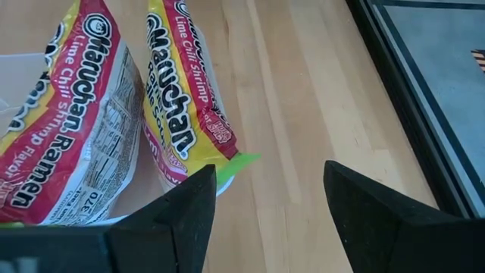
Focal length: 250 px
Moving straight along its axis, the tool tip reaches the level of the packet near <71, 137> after 1.5 centimeters.
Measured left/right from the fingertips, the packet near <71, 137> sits 9.3 centimeters left.
